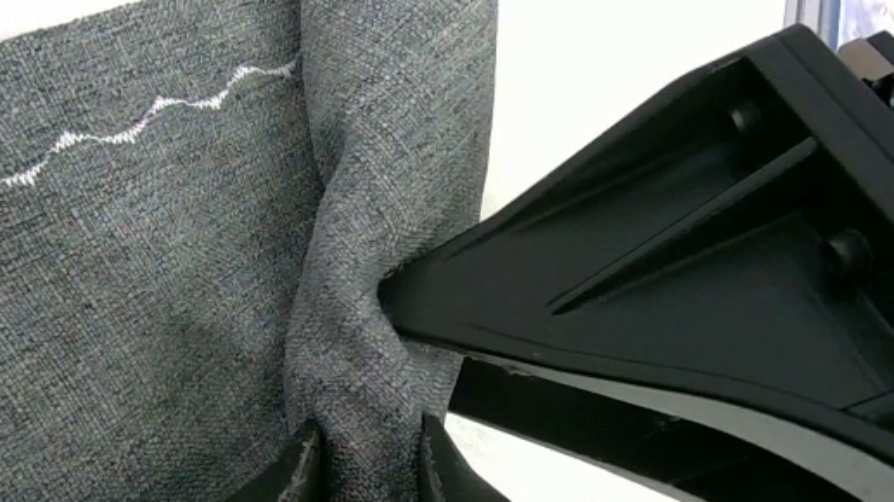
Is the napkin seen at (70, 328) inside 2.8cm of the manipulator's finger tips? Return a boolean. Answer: false
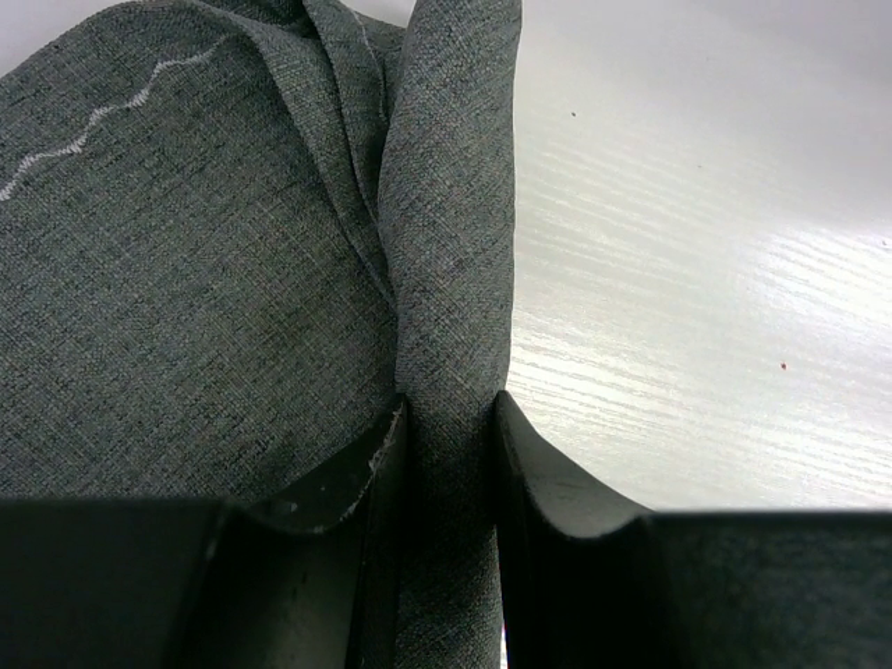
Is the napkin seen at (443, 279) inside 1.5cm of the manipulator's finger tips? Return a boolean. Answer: false
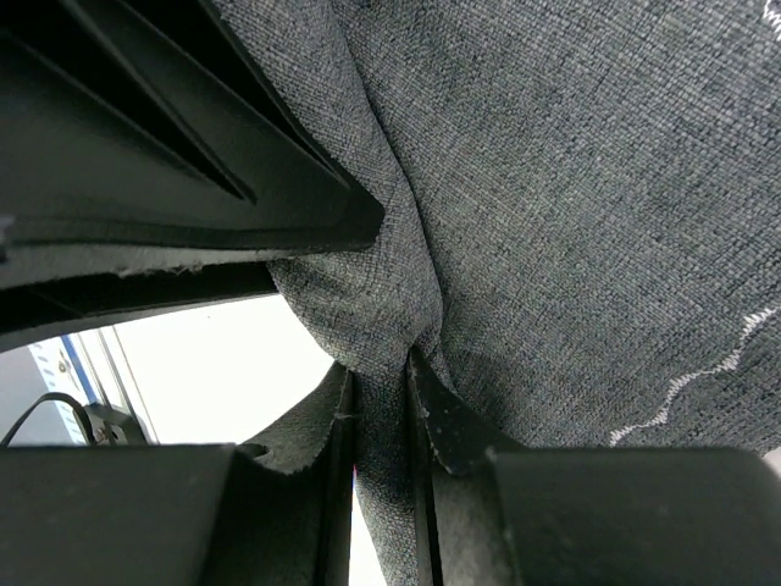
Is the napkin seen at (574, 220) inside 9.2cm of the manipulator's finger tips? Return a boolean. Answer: true
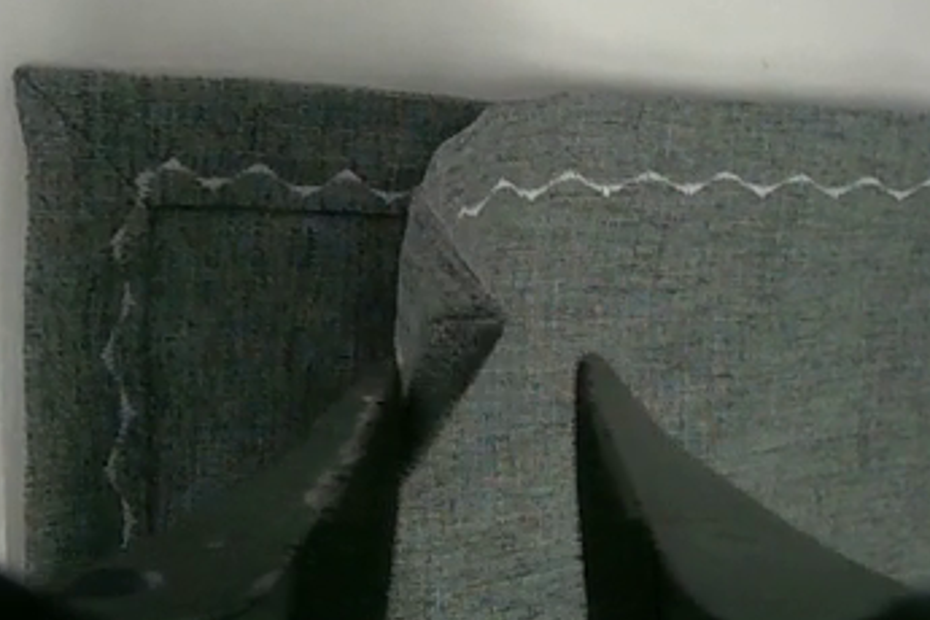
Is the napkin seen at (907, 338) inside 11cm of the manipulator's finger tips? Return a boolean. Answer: false
